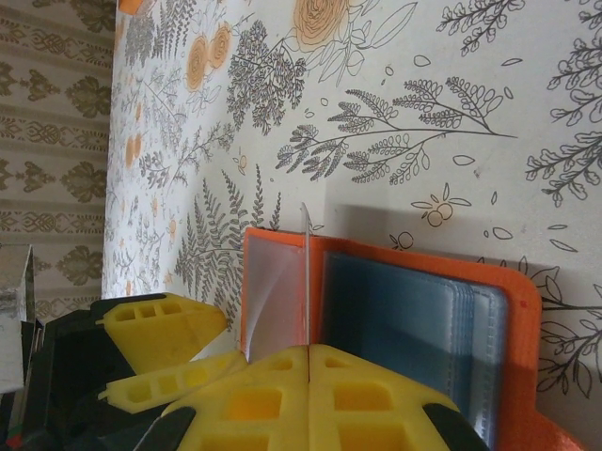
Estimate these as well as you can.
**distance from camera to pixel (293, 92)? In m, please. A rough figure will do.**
0.17 m

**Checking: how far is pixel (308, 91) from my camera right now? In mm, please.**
164 mm

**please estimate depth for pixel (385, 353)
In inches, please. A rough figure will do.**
4 in

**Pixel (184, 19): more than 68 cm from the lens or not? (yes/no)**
no

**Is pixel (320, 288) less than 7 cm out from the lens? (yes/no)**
no

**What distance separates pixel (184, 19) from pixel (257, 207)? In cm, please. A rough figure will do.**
20 cm

